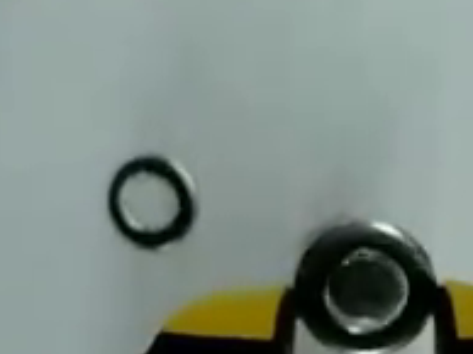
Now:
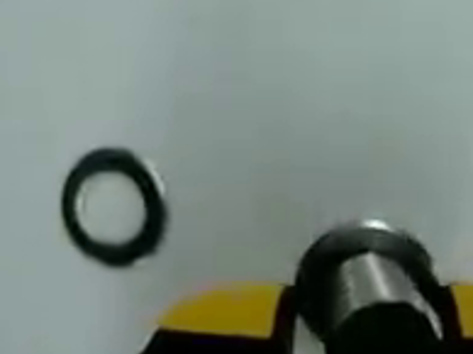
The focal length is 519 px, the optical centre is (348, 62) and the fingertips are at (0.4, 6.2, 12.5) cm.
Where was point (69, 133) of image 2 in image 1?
[94, 143]
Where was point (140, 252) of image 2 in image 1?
[169, 237]
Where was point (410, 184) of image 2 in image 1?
[404, 191]
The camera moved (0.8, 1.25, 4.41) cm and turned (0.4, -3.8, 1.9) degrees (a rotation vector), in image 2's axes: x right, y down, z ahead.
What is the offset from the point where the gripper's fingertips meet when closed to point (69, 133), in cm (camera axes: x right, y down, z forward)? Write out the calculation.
Same point in image 1: (94, 143)
Lens distortion: too large to triangulate
Estimated depth ≈ 14.0 cm
Right of the camera ≈ -8.5 cm
Down from the camera ≈ 2.2 cm
Offset = (right, down, depth) − fingertips = (-8.5, 2.2, 14.0) − (0.4, 6.2, 12.5) = (-8.9, -4.0, 1.5) cm
Is that point where the fingertips would close? no
